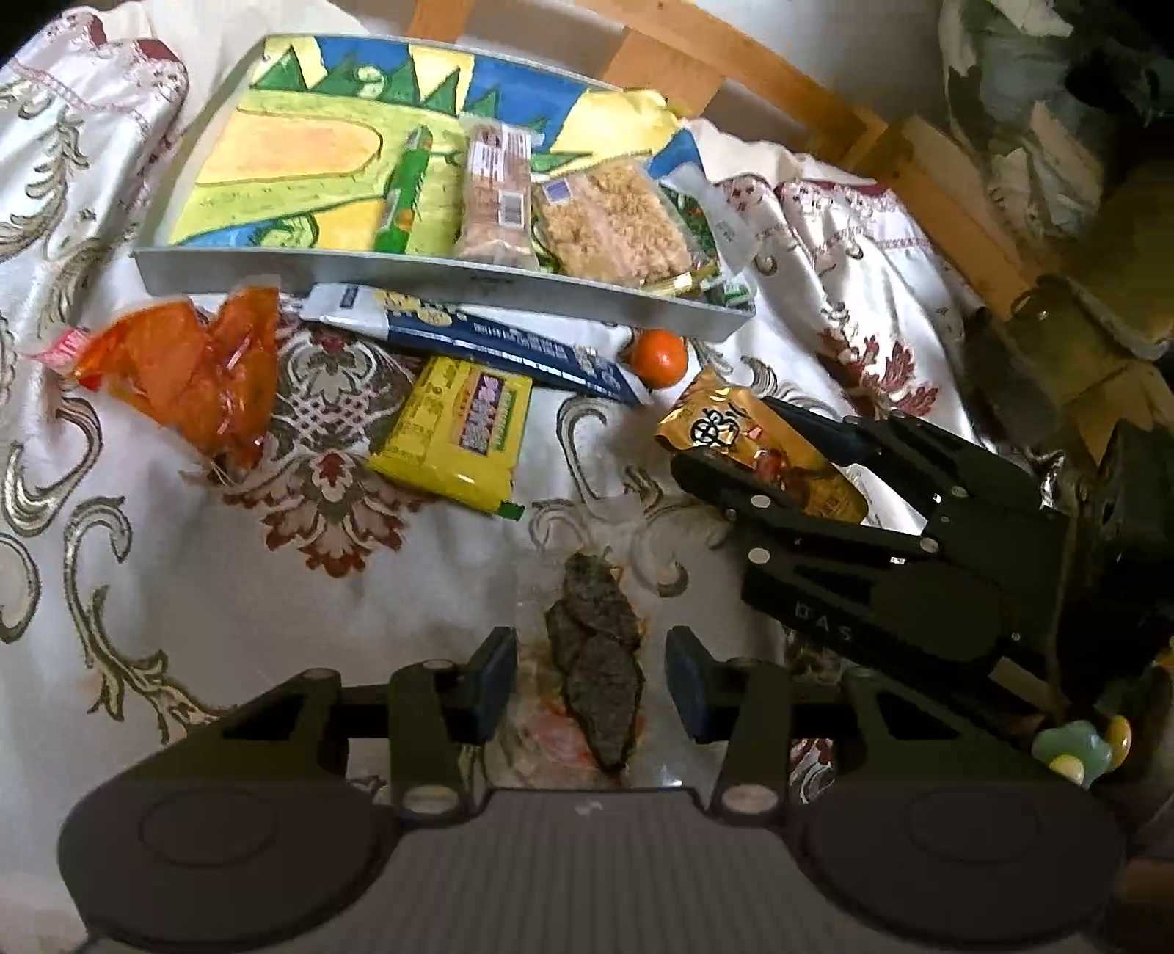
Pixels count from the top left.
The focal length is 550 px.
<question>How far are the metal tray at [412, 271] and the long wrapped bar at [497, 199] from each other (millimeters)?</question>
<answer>71 mm</answer>
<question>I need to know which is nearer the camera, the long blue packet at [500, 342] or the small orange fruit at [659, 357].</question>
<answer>The long blue packet</answer>
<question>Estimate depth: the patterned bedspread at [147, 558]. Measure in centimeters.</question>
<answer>13.8 cm</answer>
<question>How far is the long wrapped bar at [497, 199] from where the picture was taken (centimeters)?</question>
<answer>25.9 cm</answer>
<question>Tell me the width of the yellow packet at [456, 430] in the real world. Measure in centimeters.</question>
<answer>5.0 cm</answer>
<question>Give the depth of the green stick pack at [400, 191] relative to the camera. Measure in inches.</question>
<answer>9.9 in</answer>
